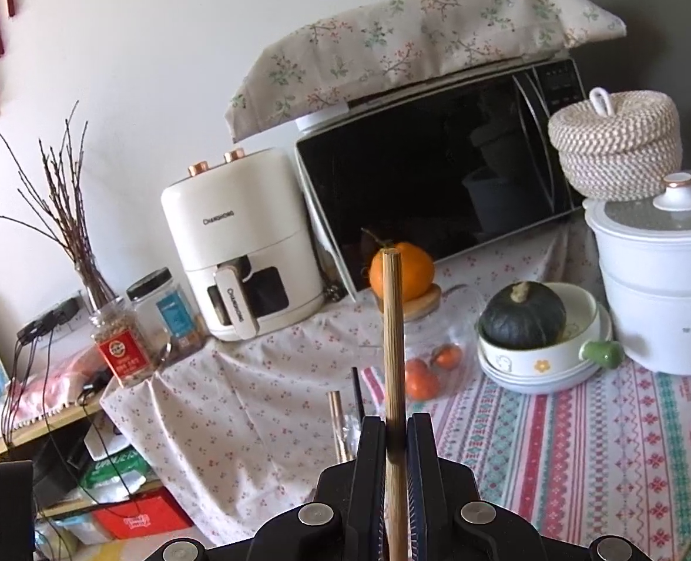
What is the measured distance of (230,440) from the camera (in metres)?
0.757

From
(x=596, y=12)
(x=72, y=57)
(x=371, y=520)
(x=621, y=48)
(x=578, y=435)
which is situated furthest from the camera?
(x=72, y=57)

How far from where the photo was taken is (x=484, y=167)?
2.037ft

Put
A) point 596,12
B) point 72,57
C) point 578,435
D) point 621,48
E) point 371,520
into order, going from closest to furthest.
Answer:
point 371,520
point 578,435
point 596,12
point 621,48
point 72,57

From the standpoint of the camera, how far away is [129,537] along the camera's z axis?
3.001ft

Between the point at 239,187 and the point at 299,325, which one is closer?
the point at 239,187

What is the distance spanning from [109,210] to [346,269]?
651 millimetres

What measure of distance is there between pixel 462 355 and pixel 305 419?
13.21 inches

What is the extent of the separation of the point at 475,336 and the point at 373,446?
19.68 inches

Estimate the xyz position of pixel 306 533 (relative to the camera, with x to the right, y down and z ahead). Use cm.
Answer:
(-0.8, 4.5, 6.9)

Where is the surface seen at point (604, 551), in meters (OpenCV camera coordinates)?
(0.046, 0.049, 0.057)

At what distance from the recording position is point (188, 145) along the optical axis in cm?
89.6

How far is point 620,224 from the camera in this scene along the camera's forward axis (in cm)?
38.5

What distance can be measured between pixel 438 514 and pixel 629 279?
16.45 inches

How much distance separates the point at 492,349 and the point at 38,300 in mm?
1132

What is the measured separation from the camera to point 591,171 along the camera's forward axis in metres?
0.432

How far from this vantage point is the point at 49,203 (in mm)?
870

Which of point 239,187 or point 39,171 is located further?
point 39,171

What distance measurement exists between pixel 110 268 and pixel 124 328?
32.5 centimetres

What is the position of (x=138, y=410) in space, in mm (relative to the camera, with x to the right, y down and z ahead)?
(-402, 239, 735)

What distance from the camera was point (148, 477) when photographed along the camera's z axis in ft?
2.491

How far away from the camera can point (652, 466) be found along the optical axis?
30.3cm

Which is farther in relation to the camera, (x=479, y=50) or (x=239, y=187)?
(x=239, y=187)
